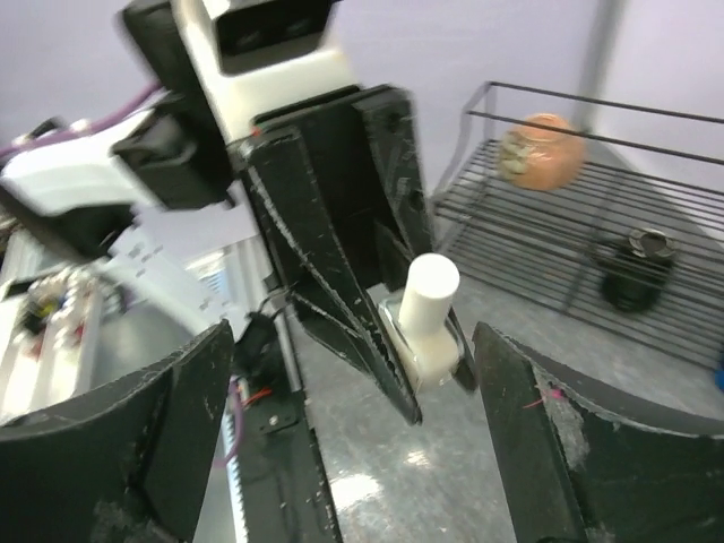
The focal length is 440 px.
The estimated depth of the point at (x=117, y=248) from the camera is 47.7 cm.
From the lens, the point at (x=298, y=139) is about 16.1 cm away.
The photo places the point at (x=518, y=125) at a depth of 66.0 cm.
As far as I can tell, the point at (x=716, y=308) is 63.6 cm from the camera.
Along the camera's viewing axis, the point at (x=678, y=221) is 74.7 cm out.
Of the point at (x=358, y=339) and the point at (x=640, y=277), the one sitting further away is the point at (x=640, y=277).
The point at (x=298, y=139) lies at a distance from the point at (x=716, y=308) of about 72.7 cm.
